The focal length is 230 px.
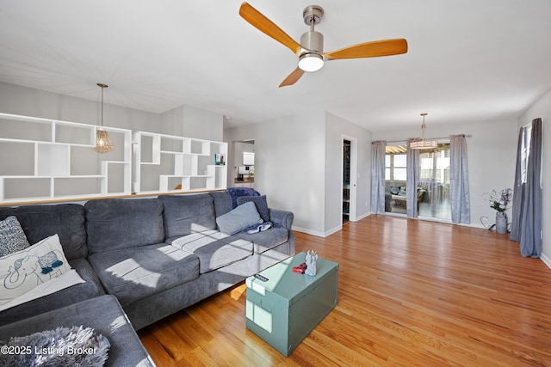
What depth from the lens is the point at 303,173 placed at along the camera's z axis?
185 inches

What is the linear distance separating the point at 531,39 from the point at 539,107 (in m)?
2.43

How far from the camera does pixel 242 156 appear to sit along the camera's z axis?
7039mm

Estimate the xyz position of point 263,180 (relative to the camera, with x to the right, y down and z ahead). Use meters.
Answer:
(-0.27, -0.08, 5.46)

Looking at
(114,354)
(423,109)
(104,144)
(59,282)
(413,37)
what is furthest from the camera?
(423,109)

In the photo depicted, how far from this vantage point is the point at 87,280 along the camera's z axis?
1604mm

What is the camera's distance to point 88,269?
1.84 meters

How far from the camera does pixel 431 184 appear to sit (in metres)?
5.99

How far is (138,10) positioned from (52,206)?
1.84 meters

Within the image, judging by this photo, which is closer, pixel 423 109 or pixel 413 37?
pixel 413 37

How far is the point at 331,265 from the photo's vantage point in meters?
2.17

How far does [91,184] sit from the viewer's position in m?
4.25

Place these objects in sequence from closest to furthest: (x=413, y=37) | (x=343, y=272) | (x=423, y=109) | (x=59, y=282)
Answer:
1. (x=59, y=282)
2. (x=413, y=37)
3. (x=343, y=272)
4. (x=423, y=109)

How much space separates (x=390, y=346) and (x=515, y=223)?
4365 mm

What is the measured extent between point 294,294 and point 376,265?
6.58 feet

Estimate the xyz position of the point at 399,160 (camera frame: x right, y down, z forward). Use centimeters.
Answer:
(349, -66, 652)

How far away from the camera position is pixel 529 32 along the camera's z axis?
6.23ft

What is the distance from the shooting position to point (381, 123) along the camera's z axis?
5477mm

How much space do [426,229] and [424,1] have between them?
15.7ft

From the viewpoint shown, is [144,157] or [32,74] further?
[144,157]

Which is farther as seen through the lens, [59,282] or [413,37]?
[413,37]

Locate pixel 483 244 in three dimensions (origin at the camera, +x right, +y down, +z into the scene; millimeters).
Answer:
(3676, 1081, 4078)

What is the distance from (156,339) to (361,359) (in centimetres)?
151
